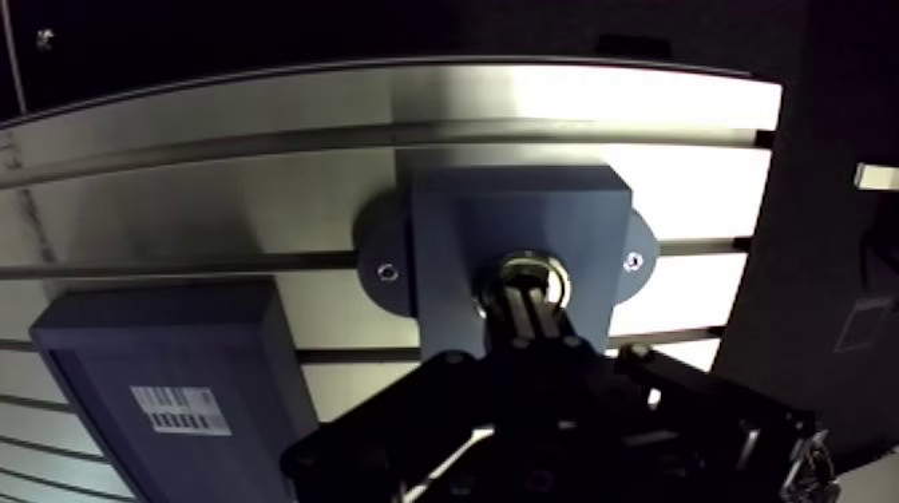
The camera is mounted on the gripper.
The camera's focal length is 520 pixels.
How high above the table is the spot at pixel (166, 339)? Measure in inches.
Measured up from the table, the spot at pixel (166, 339) is at 1.1 inches.
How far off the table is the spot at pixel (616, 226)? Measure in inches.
Relative to the table, the height of the spot at pixel (616, 226) is 1.0 inches.
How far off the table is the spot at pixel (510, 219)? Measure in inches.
Relative to the table, the height of the spot at pixel (510, 219) is 1.0 inches.
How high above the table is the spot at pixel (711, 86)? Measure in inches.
Relative to the table, the height of the spot at pixel (711, 86) is 0.0 inches.
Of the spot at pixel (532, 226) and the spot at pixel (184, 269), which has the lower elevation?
Of the spot at pixel (532, 226) and the spot at pixel (184, 269), the spot at pixel (184, 269) is lower.
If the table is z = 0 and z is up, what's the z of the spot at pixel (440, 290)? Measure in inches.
The spot at pixel (440, 290) is 1.0 inches above the table.
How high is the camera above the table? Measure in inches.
The lens's height over the table is 6.9 inches.
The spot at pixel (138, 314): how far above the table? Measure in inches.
Measured up from the table, the spot at pixel (138, 314) is at 0.8 inches.
